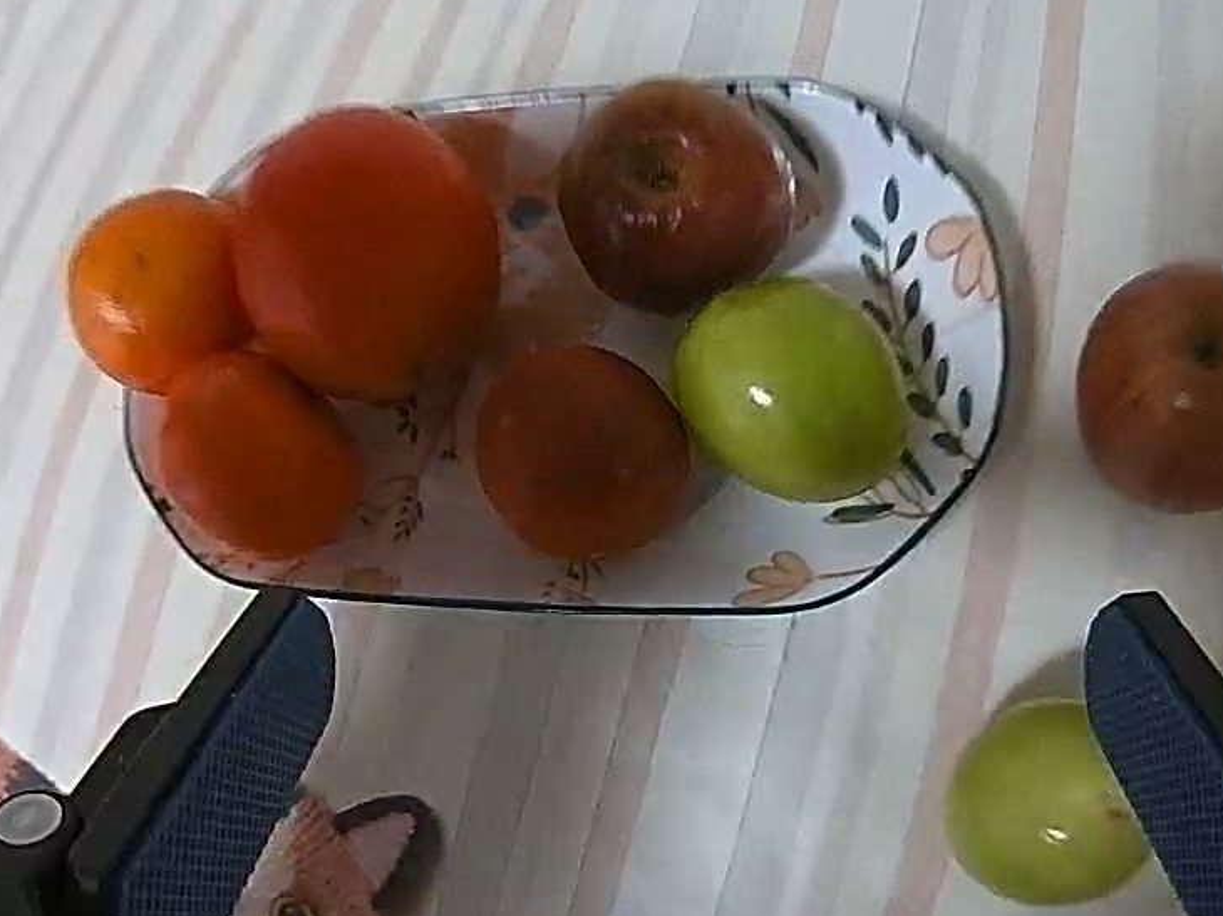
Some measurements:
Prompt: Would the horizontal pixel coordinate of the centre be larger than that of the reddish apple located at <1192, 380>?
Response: no

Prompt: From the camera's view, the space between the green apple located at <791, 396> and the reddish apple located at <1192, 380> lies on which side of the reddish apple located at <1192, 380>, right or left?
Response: left

